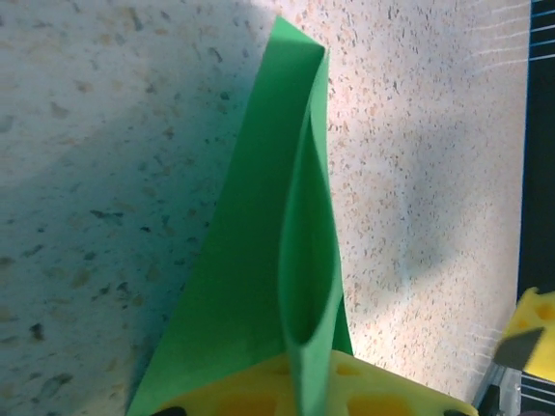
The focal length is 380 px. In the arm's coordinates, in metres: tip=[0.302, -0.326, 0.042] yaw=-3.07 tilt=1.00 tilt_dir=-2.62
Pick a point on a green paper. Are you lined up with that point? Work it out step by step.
Green paper: pixel (263, 296)
Going straight down, the gripper lands at: (249, 347)
Offset right in the image ≈ 0.005 m
Offset up in the image ≈ 0.014 m
Image right, in the arm's axes = (cos(yaw), sin(yaw)) = (cos(-3.07), sin(-3.07)) = (-0.997, -0.072)
Image up, in the arm's axes = (-sin(yaw), cos(yaw)) = (0.072, -0.997)
Move = offset right · image right + offset up · image up = 0.005 · (-0.997, -0.072) + 0.014 · (0.072, -0.997) = (-0.004, -0.014) m
Target = tip + move = (0.302, -0.326) + (-0.004, -0.014) = (0.298, -0.340) m
Length of the move = √((-0.004)² + (-0.014)²) = 0.015 m
Lined up (within 0.02 m)? 0.015 < 0.02, so yes
